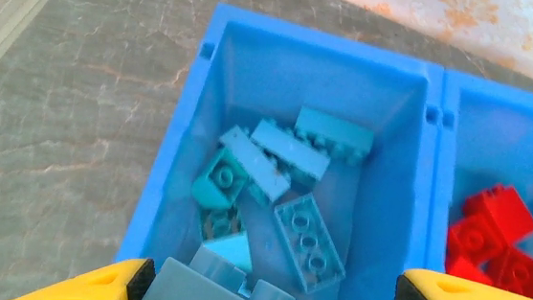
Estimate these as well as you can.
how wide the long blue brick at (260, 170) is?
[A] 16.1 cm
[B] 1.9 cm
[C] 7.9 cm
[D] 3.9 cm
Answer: B
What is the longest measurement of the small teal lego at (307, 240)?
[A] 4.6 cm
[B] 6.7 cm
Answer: B
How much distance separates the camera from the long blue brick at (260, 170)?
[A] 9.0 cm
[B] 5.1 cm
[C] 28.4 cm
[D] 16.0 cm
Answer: C
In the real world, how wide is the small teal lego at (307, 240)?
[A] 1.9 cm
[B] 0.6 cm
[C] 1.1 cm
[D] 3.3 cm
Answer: D
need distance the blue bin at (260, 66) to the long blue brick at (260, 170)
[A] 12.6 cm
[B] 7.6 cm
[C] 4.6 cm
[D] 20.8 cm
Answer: B
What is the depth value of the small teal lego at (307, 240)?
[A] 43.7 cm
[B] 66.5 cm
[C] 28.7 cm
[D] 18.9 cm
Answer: C
